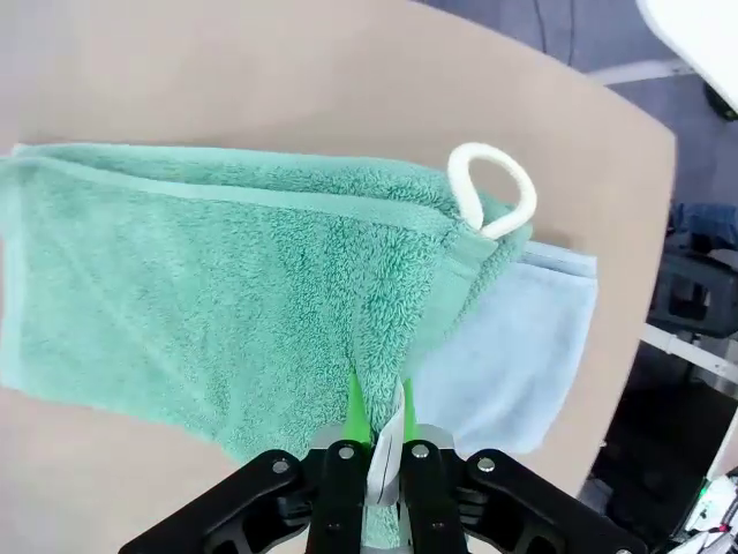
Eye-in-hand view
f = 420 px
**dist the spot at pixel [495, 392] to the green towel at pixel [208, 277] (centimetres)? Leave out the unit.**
22.3

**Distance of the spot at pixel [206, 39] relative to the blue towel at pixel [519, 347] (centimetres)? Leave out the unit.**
30.6

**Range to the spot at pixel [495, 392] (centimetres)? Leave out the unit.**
30.7

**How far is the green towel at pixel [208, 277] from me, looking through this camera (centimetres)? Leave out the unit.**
22.1

